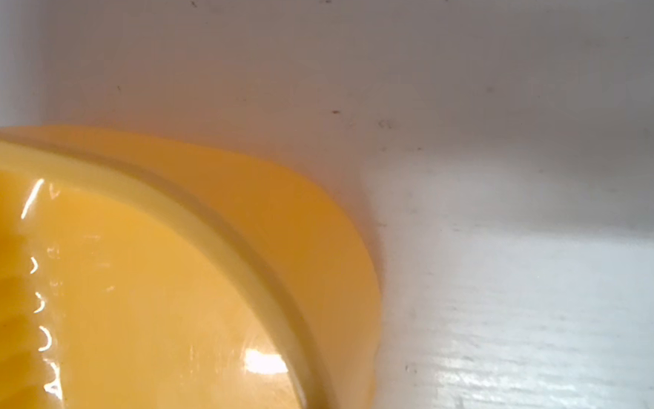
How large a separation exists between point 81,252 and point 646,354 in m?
0.179

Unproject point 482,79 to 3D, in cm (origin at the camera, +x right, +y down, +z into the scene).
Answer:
(3.9, -2.9, 12.3)

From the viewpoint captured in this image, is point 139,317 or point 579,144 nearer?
point 579,144

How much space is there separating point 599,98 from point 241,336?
0.407ft

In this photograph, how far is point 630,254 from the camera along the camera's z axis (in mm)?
119

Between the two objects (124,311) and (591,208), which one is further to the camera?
(124,311)

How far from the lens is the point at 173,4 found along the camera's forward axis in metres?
0.152

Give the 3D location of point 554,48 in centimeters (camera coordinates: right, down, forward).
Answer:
(5.4, -3.4, 11.5)

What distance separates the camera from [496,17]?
119mm

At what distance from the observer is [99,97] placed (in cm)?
17.1

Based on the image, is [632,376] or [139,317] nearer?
[632,376]

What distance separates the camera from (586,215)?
0.397 feet

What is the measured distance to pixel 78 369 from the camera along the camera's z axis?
7.80 inches

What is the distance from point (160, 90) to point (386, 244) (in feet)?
0.275

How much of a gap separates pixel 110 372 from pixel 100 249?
1.85 inches

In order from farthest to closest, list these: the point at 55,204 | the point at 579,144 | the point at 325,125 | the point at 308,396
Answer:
the point at 55,204 > the point at 325,125 > the point at 579,144 > the point at 308,396

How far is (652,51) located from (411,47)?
5.5cm

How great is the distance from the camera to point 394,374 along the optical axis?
154mm

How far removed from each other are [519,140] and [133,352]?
5.86 inches

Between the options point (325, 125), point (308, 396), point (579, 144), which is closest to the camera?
point (308, 396)

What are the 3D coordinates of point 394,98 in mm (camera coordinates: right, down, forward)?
(18, -26, 133)

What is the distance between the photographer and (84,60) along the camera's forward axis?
6.69 inches

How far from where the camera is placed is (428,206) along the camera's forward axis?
0.448ft
